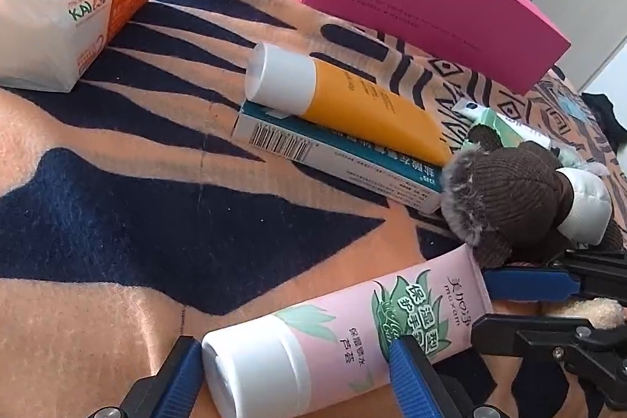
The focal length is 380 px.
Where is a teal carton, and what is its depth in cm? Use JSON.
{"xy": [332, 149], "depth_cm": 17.6}
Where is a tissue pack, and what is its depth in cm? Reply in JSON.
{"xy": [53, 1], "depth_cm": 11.6}
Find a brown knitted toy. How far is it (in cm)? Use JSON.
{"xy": [502, 196], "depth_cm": 16.6}
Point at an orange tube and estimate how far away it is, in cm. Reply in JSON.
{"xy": [370, 104], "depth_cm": 17.0}
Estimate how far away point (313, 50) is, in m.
0.251
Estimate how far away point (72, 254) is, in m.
0.115
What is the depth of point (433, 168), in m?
0.196
